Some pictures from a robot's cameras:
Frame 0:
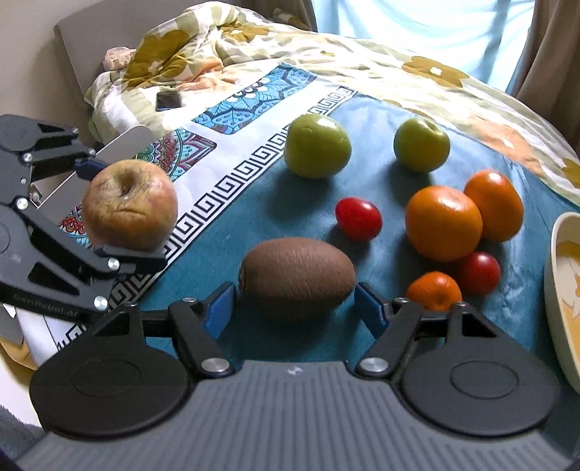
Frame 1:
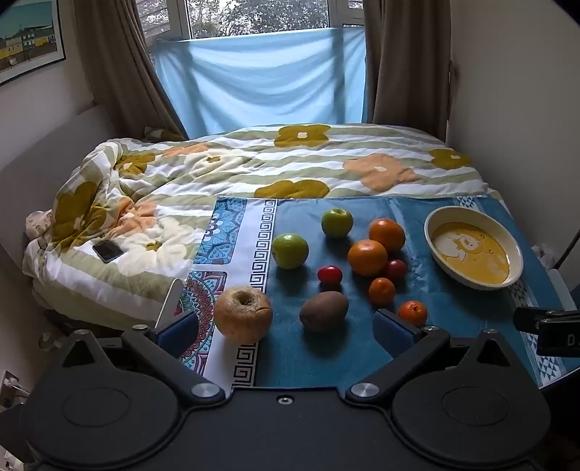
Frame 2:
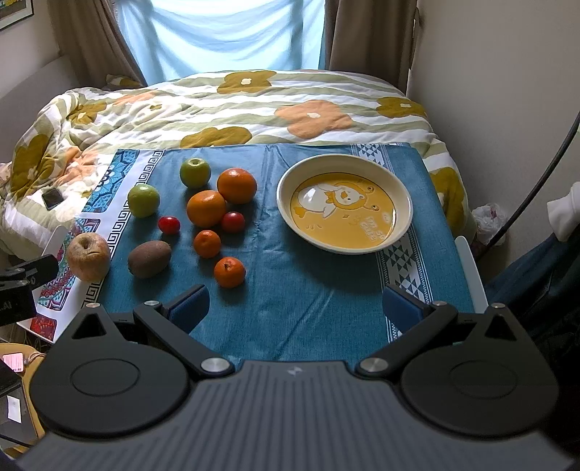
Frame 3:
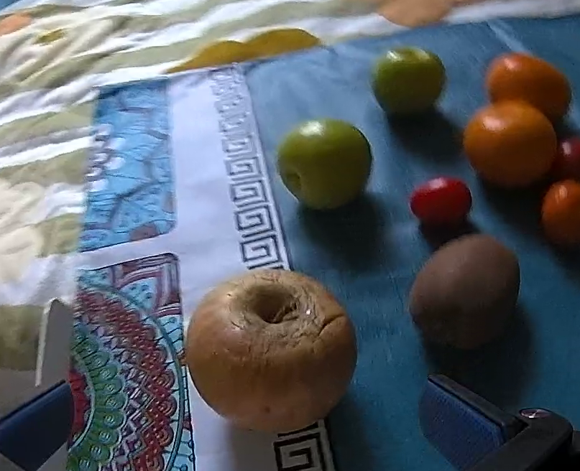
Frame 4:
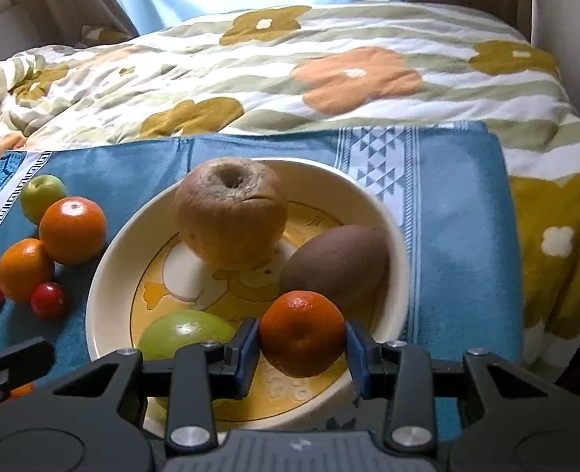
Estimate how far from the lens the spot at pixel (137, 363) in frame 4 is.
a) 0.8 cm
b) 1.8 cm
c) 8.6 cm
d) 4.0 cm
c

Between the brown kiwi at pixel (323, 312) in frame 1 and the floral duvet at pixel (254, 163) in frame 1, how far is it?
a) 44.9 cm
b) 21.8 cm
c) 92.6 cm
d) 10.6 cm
c

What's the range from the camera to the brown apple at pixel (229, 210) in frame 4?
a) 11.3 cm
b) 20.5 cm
b

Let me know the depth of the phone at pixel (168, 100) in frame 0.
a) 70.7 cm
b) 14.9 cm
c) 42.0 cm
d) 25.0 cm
a

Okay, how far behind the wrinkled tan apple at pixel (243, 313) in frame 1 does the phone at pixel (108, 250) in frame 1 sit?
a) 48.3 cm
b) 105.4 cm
a

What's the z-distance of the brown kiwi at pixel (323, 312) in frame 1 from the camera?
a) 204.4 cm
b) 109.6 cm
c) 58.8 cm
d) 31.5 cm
d

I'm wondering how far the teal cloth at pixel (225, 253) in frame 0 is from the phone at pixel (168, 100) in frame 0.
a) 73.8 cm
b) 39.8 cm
a

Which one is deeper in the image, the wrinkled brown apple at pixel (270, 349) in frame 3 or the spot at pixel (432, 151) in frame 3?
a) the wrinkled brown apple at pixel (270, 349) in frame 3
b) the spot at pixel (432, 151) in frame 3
b

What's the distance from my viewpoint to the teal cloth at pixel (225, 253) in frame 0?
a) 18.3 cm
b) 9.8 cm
a

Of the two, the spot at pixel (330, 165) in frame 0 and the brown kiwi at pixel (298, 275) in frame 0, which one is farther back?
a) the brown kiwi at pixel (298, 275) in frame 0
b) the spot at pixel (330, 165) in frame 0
b

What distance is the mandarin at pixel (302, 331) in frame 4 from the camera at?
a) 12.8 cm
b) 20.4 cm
a

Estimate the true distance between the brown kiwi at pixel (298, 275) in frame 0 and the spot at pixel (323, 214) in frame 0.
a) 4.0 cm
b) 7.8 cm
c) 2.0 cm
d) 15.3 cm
b

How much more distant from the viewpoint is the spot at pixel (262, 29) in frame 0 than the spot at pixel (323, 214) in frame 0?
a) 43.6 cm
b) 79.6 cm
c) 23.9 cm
b

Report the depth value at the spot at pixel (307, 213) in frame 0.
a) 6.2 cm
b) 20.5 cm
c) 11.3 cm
b

